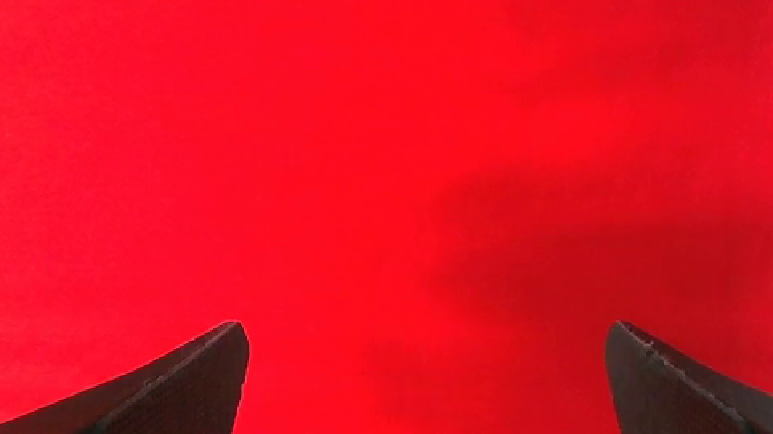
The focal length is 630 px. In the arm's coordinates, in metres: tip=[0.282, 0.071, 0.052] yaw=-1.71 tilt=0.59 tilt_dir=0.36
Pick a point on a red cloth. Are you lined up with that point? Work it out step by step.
Red cloth: pixel (420, 120)
Going straight down, the gripper lands at: (446, 305)
Offset right in the image: about -0.008 m
Offset up in the image: about 0.047 m
Image right, in the arm's axes = (cos(yaw), sin(yaw)) = (cos(-1.71), sin(-1.71)) = (-0.139, -0.990)
Image up, in the arm's axes = (-sin(yaw), cos(yaw)) = (0.990, -0.139)
Move = offset right * image right + offset up * image up = -0.008 * (-0.139, -0.990) + 0.047 * (0.990, -0.139) = (0.048, 0.001) m
Goal = tip + move = (0.282, 0.071) + (0.048, 0.001) = (0.330, 0.072) m
Distance to move = sqrt(0.048^2 + 0.001^2) = 0.048 m
Lined up (within 0.02 m)? 0.048 >= 0.02, so no
